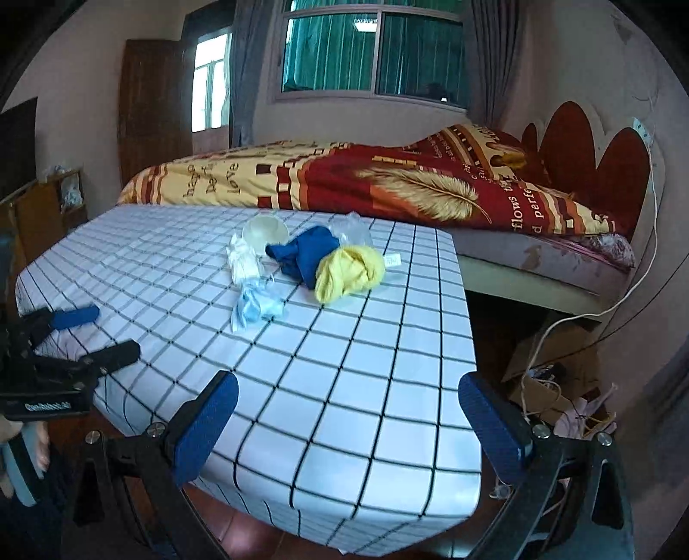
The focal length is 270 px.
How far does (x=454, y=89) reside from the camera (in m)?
1.48

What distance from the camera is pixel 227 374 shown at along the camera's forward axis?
0.10m

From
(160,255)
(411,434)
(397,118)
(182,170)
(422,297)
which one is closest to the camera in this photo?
(411,434)

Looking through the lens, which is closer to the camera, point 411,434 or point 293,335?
point 411,434

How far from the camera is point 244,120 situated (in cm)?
175.0

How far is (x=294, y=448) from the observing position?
16.6cm

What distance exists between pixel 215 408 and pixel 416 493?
144mm

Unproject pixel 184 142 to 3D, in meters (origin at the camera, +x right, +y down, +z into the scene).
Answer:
(-1.749, -1.658, 2.081)

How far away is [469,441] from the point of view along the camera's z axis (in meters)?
0.17

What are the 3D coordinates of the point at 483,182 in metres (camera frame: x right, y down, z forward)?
(0.356, -0.298, 0.578)

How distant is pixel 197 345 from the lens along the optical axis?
0.24 metres

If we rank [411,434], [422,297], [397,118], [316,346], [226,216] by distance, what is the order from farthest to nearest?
[397,118], [226,216], [422,297], [316,346], [411,434]

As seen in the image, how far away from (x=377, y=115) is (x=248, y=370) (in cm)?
206.8

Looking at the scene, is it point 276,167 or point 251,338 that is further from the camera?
point 276,167

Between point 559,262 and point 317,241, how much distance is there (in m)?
0.66

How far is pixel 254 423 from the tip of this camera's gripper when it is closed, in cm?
10.8

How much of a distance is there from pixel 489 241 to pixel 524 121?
5.510 ft

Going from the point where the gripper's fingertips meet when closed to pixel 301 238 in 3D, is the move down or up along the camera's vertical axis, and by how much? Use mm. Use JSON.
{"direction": "up", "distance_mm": 114}

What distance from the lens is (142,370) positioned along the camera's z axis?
203 millimetres

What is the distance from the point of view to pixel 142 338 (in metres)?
0.24

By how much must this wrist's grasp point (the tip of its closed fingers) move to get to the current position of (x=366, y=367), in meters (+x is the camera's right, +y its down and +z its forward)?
(0.017, 0.028, 0.106)

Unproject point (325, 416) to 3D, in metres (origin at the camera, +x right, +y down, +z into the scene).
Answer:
(-0.017, 0.093, 0.191)

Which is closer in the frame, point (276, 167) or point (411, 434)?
point (411, 434)

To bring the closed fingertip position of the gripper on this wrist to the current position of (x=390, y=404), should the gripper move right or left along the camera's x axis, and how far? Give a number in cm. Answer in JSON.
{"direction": "right", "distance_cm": 3.4}

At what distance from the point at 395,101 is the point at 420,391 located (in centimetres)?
210.6

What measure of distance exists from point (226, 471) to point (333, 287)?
0.688 ft

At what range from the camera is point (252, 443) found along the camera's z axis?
0.17m
